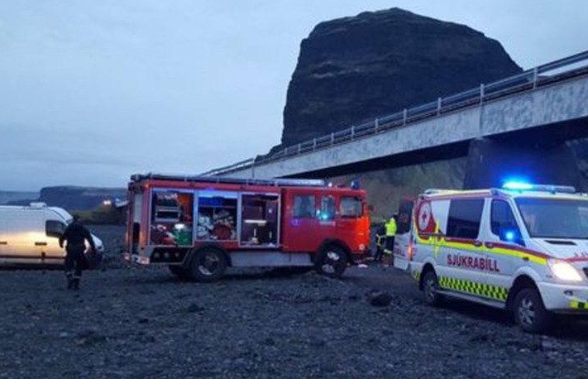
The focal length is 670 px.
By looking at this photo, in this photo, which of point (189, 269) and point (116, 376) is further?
point (189, 269)

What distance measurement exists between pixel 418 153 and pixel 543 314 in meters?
26.2

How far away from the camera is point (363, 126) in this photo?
41.5 m

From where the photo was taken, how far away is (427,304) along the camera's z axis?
14.5 metres

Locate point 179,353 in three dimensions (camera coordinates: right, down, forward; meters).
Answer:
(-1.44, 2.07, 8.45)

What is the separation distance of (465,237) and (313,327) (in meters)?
3.96

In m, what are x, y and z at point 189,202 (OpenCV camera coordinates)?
(-2.84, 0.35, 18.34)

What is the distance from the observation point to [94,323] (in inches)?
429

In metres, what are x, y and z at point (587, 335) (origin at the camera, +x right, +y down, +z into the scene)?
(5.02, 2.50, 11.24)

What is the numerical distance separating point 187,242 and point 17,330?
27.0 ft

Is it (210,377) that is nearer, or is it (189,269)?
(210,377)

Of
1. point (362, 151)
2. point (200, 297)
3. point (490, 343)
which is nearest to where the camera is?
point (490, 343)

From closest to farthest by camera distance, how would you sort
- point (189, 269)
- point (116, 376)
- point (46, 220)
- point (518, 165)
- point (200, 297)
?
1. point (116, 376)
2. point (200, 297)
3. point (189, 269)
4. point (46, 220)
5. point (518, 165)

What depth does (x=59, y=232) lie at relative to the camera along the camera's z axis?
71.9ft

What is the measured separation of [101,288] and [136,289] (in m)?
0.97

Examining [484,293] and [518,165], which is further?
[518,165]

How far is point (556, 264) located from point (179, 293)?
28.7 feet

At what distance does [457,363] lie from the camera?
8.34m

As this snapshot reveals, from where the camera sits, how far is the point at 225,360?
806 cm

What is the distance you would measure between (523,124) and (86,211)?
55530 millimetres

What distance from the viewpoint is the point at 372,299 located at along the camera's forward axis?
1381 cm

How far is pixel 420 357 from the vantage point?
8.65 m

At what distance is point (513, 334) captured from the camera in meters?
10.5
